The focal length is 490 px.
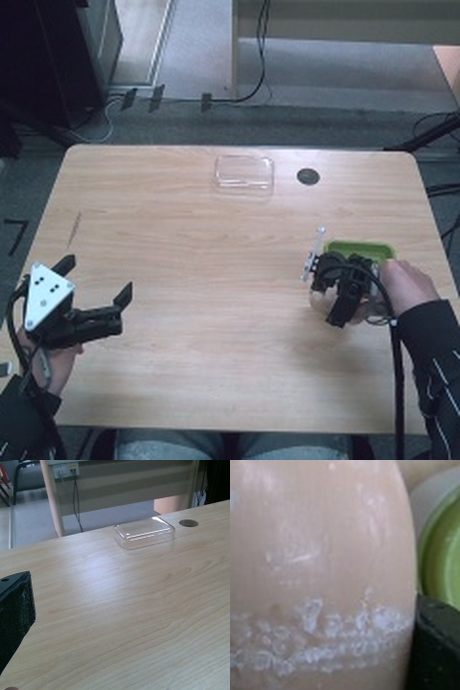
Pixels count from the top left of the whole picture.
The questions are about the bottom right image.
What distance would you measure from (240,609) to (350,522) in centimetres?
2.1

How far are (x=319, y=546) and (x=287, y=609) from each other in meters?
0.010

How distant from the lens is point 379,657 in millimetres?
83

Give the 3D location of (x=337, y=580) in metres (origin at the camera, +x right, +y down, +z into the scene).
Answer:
(-0.001, 0.001, 0.076)

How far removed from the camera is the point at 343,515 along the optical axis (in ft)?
0.250

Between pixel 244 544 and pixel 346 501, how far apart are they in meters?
0.017

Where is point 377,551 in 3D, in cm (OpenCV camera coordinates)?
(0.5, -0.4, 8.0)

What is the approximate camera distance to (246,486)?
70mm

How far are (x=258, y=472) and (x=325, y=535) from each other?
0.014 meters

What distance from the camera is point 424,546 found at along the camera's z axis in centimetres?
13.2

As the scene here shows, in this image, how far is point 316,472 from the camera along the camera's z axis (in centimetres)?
7.5

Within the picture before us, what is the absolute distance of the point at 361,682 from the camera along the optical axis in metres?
0.082

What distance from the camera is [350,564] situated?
3.03 inches

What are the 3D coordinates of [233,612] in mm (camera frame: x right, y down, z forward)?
(-16, 5, 71)

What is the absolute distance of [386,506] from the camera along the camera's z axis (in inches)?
3.19

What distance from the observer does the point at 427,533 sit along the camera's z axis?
0.132m
